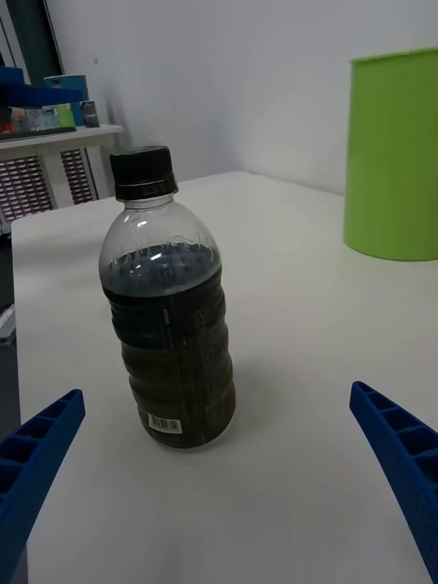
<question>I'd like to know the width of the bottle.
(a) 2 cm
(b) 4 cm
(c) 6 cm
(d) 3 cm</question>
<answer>c</answer>
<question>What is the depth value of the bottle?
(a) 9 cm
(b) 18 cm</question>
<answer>b</answer>
